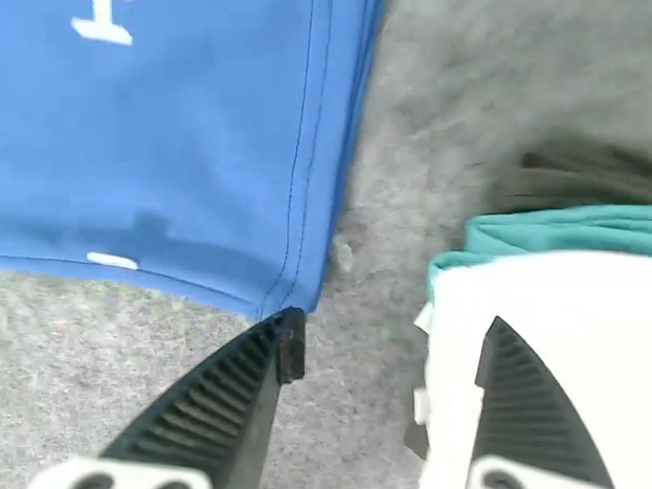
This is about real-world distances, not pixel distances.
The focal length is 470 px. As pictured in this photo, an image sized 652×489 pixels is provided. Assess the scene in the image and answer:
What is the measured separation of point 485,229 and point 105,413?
204 millimetres

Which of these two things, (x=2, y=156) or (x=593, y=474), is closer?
(x=593, y=474)

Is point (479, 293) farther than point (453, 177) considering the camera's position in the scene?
No

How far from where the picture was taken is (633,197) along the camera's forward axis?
0.160m

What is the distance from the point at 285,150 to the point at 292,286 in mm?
56

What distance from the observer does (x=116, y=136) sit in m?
0.182

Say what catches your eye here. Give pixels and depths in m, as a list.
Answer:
- teal shirt (560, 230): 0.161 m
- white shirt (549, 310): 0.148 m

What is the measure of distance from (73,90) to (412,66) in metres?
0.123

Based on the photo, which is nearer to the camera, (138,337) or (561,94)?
(561,94)

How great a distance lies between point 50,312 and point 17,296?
15 mm

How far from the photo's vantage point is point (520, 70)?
0.549 feet

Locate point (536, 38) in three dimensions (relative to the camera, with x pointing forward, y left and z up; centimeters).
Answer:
(16.2, -7.3, 7.1)

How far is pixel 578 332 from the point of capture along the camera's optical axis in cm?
14.9

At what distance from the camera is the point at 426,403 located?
18.8 cm

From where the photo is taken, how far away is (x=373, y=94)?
0.173m

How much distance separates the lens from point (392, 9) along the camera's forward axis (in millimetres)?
161

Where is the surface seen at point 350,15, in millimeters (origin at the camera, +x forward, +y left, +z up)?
(162, -8, 78)

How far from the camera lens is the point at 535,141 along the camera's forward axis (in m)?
0.178
